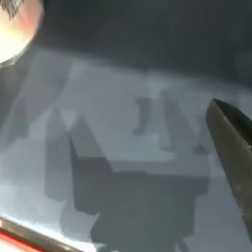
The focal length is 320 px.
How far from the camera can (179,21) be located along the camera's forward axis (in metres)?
0.25

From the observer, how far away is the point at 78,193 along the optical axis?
230 mm

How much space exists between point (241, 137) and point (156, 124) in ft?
0.46

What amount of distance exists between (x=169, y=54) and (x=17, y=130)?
0.425ft

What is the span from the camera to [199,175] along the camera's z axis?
23.6 cm

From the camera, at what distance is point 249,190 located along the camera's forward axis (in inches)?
4.06

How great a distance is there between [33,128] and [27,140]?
0.43 inches

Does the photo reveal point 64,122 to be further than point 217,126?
Yes

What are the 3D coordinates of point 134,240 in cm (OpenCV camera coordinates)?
(0.5, 7.7, 22.2)

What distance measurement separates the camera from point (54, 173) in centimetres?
23.4

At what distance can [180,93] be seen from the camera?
0.25 m

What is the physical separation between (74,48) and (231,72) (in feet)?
0.38

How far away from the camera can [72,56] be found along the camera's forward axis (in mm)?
252

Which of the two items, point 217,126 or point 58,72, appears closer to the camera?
point 217,126

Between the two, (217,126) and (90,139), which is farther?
(90,139)

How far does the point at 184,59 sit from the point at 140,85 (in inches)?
1.43

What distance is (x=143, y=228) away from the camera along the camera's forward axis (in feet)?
0.73

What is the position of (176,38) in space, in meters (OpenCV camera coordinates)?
(0.036, -0.066, 0.249)

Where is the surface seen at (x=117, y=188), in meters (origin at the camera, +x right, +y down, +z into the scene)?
(-0.008, 0.045, 0.232)

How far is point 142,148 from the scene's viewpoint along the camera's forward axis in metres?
0.24

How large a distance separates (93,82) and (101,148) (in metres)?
0.05
